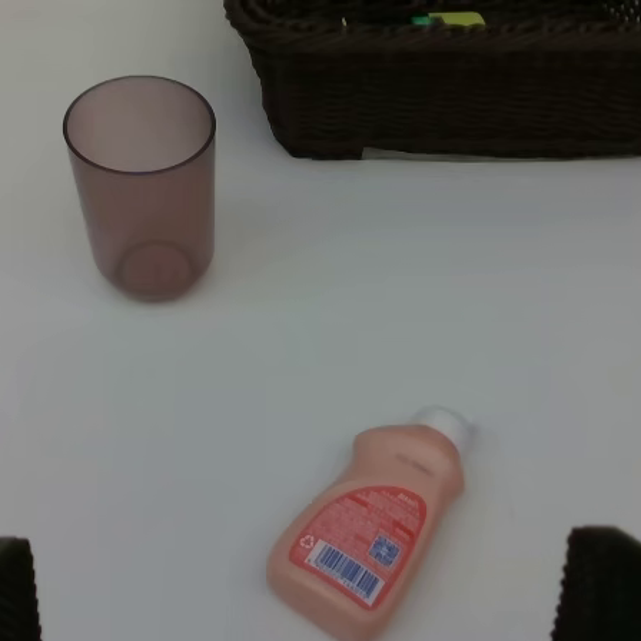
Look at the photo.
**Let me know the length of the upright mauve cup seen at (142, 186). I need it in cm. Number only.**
11.1

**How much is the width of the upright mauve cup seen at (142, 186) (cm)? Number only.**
6.4

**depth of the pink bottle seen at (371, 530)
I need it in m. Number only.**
0.362

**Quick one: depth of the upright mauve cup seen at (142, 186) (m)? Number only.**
0.384

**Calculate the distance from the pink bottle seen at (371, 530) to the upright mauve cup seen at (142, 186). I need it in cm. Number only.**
17.9

